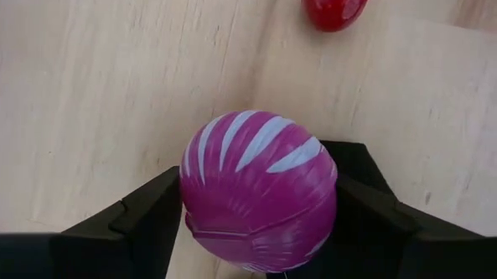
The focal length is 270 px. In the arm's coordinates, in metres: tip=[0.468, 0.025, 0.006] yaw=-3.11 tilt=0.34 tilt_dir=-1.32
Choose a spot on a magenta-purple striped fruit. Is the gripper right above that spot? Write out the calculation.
Magenta-purple striped fruit: at (259, 190)
Where the gripper would land: (253, 177)
Error right in the image ≈ 0.001 m
Error up in the image ≈ 0.003 m
Image right, in the arm's axes = (cos(yaw), sin(yaw)) = (cos(-3.11), sin(-3.11)) = (-1.000, -0.032)
Image up, in the arm's axes = (-sin(yaw), cos(yaw)) = (0.032, -1.000)
Move = error right × image right + error up × image up = 0.001 × (-1.000, -0.032) + 0.003 × (0.032, -1.000) = (-0.001, -0.003) m
New position = tip + move = (0.468, 0.025) + (-0.001, -0.003) = (0.467, 0.022) m
Distance to move = √((-0.001)² + (-0.003)²) = 0.003 m
Lined up (within 0.02 m)? 0.003 < 0.02, so yes
